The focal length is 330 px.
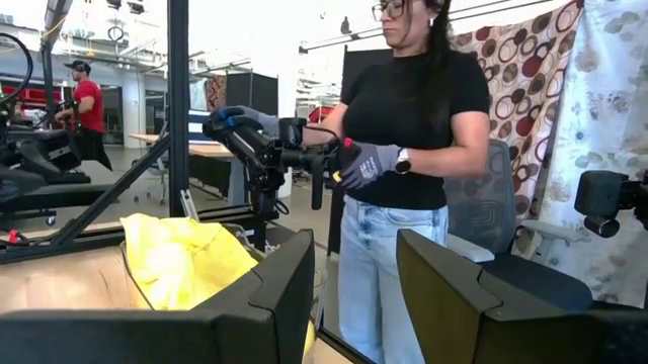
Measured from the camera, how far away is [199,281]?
1.139 ft

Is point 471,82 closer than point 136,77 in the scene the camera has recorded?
Yes

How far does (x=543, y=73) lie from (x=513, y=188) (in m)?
0.648

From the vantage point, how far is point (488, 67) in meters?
2.003

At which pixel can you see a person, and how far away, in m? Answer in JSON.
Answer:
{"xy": [415, 152], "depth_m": 0.761}

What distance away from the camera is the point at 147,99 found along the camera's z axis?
4588 mm

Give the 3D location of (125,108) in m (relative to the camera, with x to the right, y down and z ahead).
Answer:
(-2.796, -1.065, 4.507)

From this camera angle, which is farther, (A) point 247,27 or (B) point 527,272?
(A) point 247,27

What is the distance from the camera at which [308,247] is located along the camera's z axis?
8.9 cm

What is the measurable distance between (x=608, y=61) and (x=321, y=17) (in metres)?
4.227

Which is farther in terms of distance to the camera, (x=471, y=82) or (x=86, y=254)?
(x=471, y=82)

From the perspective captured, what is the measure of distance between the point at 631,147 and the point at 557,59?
1.779ft

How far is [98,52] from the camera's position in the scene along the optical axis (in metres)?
4.360

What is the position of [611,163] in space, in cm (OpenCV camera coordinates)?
(138.0, -10.8, 157.6)

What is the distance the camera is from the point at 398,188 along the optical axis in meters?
0.869

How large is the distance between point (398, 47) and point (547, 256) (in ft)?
4.675

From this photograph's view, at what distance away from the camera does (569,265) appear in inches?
64.04

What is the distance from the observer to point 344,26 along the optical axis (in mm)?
4839
